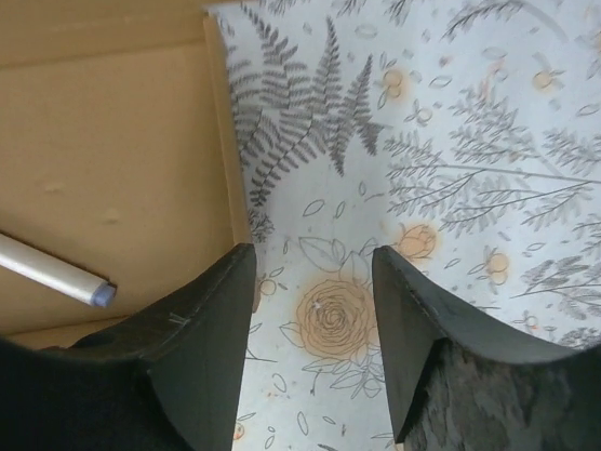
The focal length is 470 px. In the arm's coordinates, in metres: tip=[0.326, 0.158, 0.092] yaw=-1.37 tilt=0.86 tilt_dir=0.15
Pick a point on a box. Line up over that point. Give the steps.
Box: pixel (42, 111)
Spot straight below the gripper: (306, 233)
Offset right in the picture ~ -0.127 m
Offset up in the picture ~ 0.059 m
Picture right, in the arm's axes = (cos(yaw), sin(yaw)) = (cos(-1.37), sin(-1.37)) = (0.199, -0.980)
Picture up, in the arm's axes = (-sin(yaw), cos(yaw)) = (0.980, 0.199)
Move = offset right * picture right + offset up * picture up = -0.127 * (0.199, -0.980) + 0.059 * (0.980, 0.199) = (0.033, 0.136) m
New position = tip + move = (0.326, 0.158) + (0.033, 0.136) = (0.359, 0.294) m
Length of the move = sqrt(0.033**2 + 0.136**2) = 0.140 m
Lined up already (within 0.02 m)? 0.140 >= 0.02, so no
